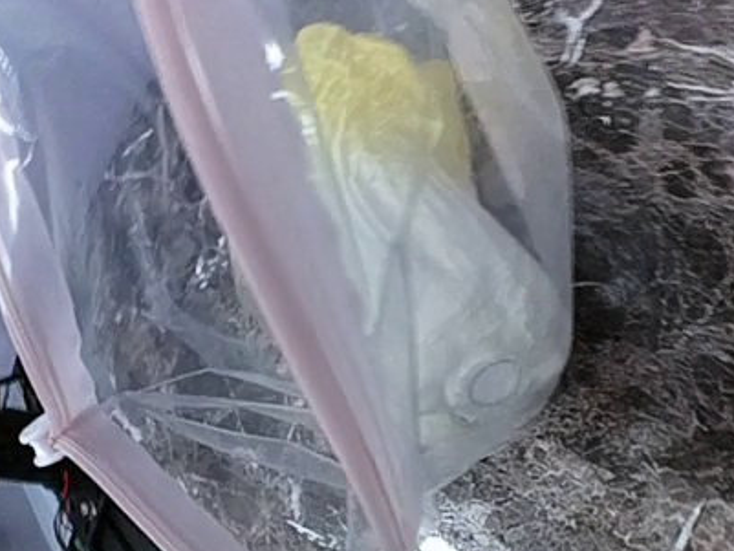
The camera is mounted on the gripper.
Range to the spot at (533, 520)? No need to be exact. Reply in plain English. The distance between the camera and the spot at (533, 520) comes out to 231mm.
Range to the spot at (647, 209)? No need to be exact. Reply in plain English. The distance between the camera and the spot at (647, 209) comes out to 240mm.
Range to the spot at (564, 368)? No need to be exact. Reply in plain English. The distance between the camera and the spot at (564, 368) comes out to 243mm.
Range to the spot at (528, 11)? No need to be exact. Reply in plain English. The distance between the camera and the spot at (528, 11) comes out to 312mm.
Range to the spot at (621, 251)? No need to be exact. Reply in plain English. The distance between the camera and the spot at (621, 251) comes out to 242mm.
